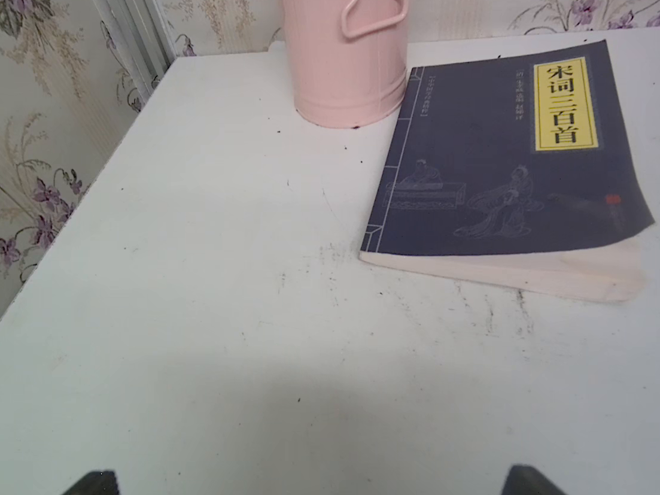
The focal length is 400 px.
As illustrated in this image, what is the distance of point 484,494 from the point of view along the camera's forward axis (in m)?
0.155

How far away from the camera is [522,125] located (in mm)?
275

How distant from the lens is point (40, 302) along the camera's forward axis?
0.258m

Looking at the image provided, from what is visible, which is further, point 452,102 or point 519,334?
point 452,102

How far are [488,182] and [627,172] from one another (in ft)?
0.255

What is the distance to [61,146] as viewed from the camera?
0.342 metres

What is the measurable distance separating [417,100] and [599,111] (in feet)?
0.395

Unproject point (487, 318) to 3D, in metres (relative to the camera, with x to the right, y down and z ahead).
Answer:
(0.076, 0.033, 0.199)

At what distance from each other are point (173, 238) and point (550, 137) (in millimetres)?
255

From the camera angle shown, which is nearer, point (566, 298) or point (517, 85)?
point (566, 298)

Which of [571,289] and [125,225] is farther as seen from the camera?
[125,225]

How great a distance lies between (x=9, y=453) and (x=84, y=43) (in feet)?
1.079

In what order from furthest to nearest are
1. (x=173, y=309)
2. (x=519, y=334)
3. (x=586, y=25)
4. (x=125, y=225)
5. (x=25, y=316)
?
(x=586, y=25), (x=125, y=225), (x=25, y=316), (x=173, y=309), (x=519, y=334)

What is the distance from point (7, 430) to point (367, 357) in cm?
19.1

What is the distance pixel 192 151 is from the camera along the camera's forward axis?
334 millimetres

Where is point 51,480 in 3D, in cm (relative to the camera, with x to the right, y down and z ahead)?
(-13.0, 10.2, 17.9)

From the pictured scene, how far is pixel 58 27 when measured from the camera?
1.121 ft

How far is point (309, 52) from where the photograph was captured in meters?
0.283

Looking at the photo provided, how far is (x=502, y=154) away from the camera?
0.852ft

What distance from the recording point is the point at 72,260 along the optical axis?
0.913 feet

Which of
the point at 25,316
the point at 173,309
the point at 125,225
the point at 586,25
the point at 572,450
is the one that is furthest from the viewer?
the point at 586,25

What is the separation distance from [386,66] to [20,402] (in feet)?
0.988

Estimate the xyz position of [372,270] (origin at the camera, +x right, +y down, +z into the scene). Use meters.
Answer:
(0.023, 0.012, 0.227)
